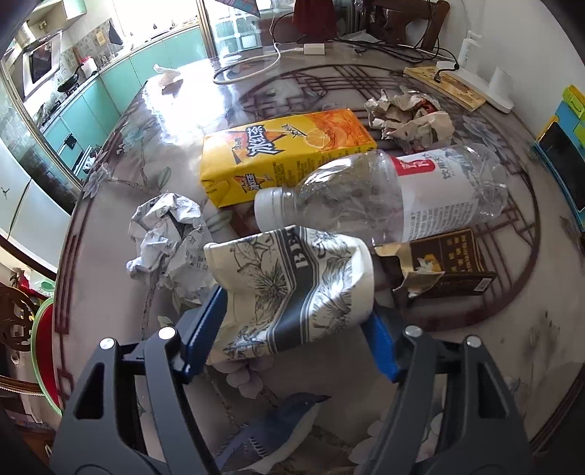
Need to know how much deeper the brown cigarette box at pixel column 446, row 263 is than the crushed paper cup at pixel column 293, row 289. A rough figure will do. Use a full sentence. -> With the crushed paper cup at pixel column 293, row 289 set to zero depth, the brown cigarette box at pixel column 446, row 263 sits at 27 mm.
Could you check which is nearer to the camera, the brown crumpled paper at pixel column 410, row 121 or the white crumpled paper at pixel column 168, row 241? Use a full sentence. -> Of the brown crumpled paper at pixel column 410, row 121 and the white crumpled paper at pixel column 168, row 241, the shallower in depth is the white crumpled paper.
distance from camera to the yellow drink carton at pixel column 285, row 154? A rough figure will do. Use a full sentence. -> Along the camera's viewing axis, the yellow drink carton at pixel column 285, row 154 is 150 mm out.
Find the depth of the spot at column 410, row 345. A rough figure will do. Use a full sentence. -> In camera coordinates, the spot at column 410, row 345 has a depth of 65 mm.
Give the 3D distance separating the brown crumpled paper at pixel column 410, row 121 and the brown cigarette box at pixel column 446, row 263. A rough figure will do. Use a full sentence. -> Taking depth into account, the brown crumpled paper at pixel column 410, row 121 and the brown cigarette box at pixel column 446, row 263 are 121 mm apart.
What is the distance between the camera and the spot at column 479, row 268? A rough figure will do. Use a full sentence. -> The depth at the spot at column 479, row 268 is 122 mm.
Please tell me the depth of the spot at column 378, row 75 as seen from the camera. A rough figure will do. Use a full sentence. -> Measured from the camera, the spot at column 378, row 75 is 299 mm away.
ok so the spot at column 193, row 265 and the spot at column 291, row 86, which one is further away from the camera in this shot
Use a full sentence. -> Of the spot at column 193, row 265 and the spot at column 291, row 86, the more distant from the viewpoint is the spot at column 291, row 86.
